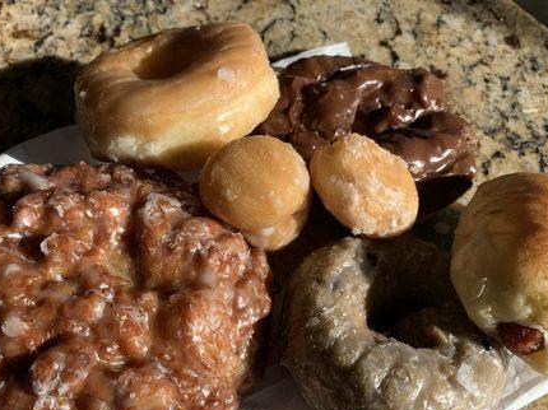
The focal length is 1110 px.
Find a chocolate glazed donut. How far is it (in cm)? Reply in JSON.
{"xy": [376, 117], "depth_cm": 48.6}
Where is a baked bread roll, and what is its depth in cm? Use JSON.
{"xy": [535, 270], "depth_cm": 40.7}
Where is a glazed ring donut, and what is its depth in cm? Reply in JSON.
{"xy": [399, 358], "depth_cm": 41.3}
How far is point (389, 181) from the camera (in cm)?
43.8
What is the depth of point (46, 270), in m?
0.41
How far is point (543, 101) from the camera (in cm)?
57.5
